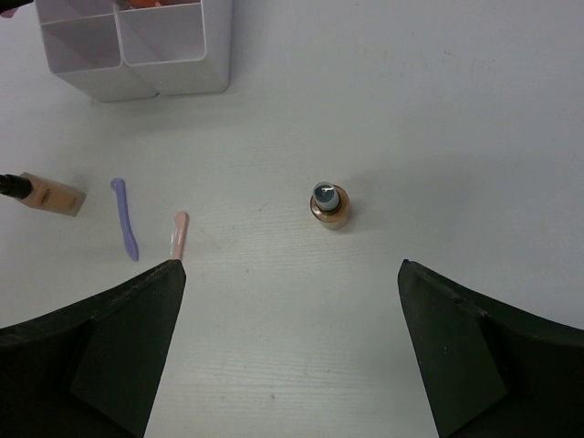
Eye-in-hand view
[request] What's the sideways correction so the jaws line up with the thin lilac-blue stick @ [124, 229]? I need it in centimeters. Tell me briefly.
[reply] My estimate is 20 centimetres left.
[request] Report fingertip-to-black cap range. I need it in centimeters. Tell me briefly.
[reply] It's 36 centimetres.
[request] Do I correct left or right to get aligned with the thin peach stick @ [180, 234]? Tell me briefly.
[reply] From what I can see, left.
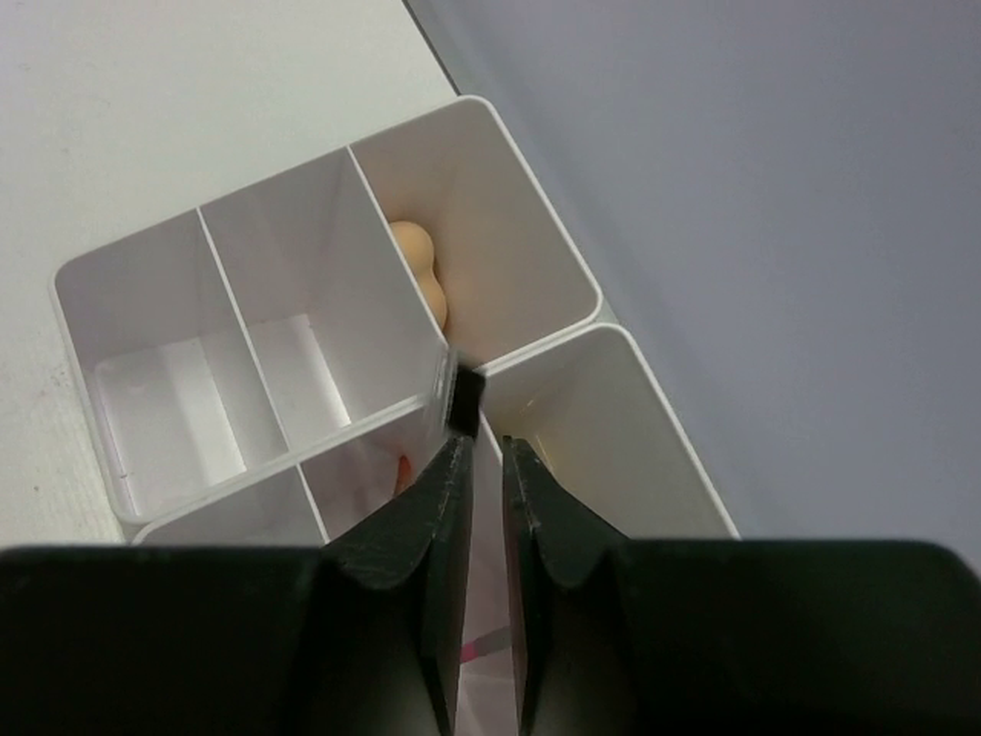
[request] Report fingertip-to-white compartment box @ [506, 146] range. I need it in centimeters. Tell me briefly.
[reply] It's 12 centimetres.
